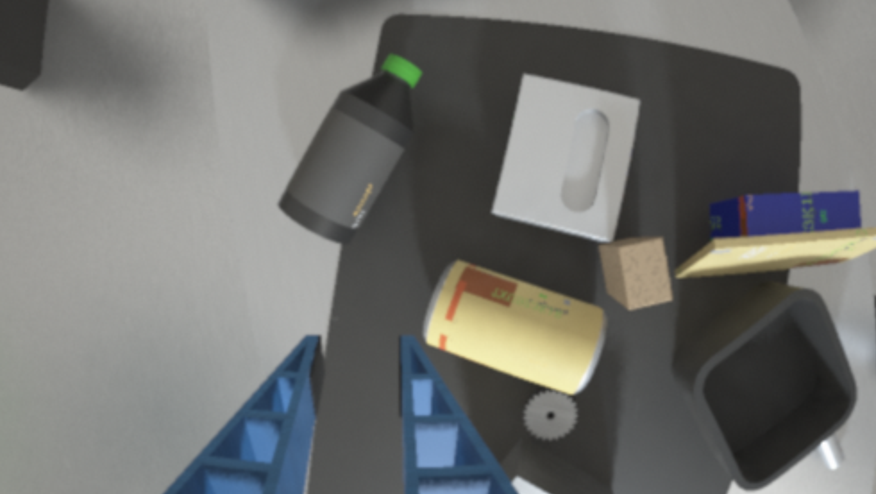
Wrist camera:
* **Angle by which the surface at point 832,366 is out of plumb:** 1 degree
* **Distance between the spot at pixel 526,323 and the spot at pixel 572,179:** 4.1 in
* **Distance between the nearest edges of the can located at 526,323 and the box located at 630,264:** 0.4 in
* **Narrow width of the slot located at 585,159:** 1.0 in
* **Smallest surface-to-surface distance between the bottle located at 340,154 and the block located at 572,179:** 3.0 in
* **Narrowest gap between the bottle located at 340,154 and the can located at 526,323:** 3.1 in
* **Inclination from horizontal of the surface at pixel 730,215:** 90 degrees
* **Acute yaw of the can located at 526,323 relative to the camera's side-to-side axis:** 18 degrees
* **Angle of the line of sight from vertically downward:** 12 degrees
